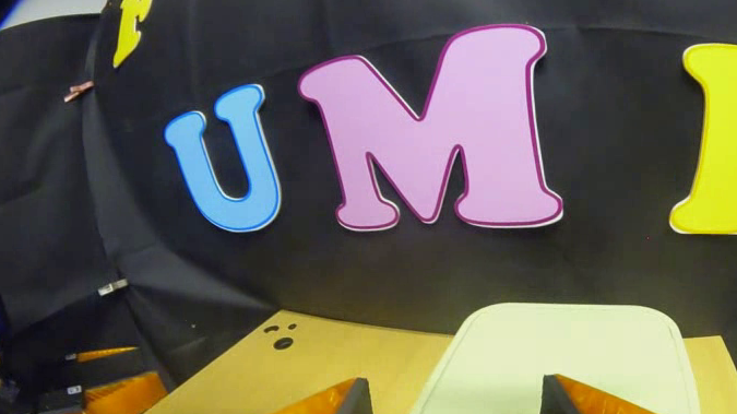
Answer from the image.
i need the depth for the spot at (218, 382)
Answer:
25.6 inches, roughly.
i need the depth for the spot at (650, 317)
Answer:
8.8 inches, roughly.
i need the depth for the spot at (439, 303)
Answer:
24.0 inches, roughly.
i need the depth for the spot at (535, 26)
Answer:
12.7 inches, roughly.
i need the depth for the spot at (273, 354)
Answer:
29.0 inches, roughly.
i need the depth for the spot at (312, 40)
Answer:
18.2 inches, roughly.
